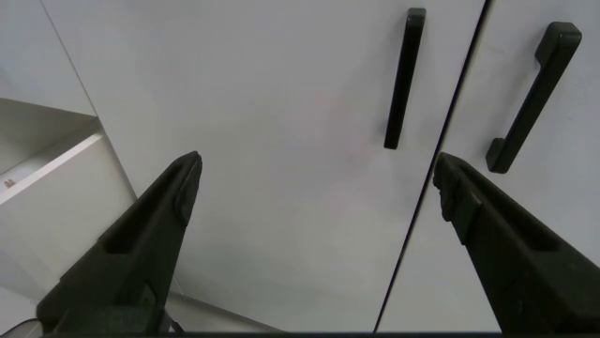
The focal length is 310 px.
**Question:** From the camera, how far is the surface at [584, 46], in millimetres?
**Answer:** about 192 mm

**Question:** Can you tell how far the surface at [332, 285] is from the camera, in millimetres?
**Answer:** about 426 mm

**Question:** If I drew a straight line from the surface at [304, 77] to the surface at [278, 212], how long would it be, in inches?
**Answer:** about 7.0 in

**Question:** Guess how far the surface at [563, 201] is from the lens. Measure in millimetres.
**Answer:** about 249 mm

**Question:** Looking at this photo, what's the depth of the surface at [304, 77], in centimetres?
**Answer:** about 26.6 cm

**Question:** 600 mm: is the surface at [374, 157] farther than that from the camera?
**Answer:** no

